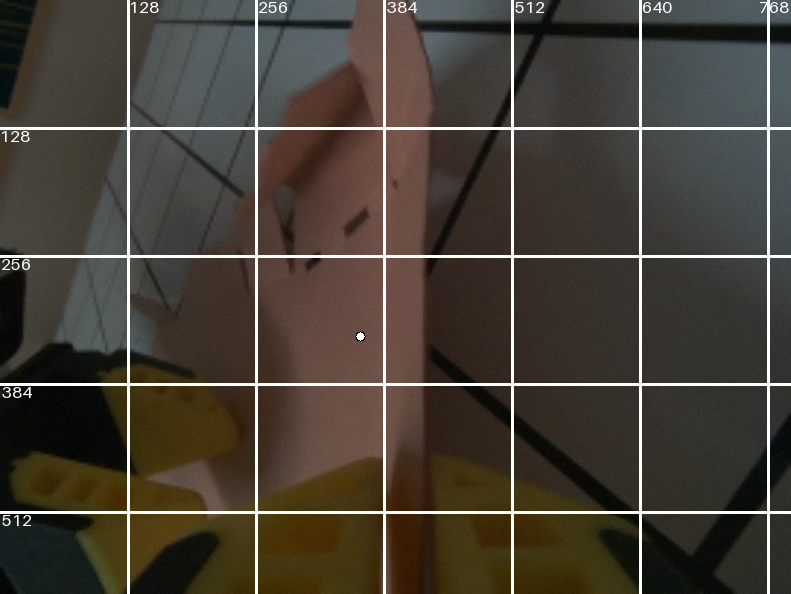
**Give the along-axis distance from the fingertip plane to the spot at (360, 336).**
81 mm.

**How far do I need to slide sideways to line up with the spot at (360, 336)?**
Left by 15 mm.

